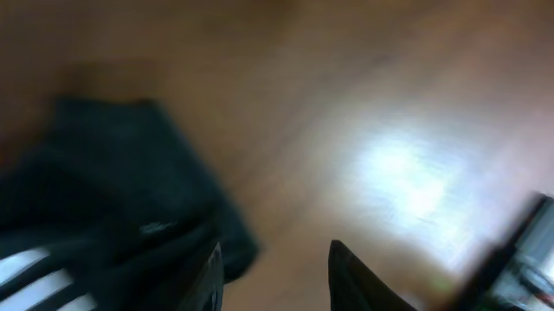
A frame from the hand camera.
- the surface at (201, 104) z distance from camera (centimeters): 29.0
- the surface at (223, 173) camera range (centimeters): 29.8
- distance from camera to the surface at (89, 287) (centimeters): 23.9
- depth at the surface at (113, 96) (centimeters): 26.8
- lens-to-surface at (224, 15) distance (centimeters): 29.3
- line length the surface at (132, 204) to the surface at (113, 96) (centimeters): 10.6
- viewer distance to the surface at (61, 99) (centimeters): 25.7
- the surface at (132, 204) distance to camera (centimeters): 27.3
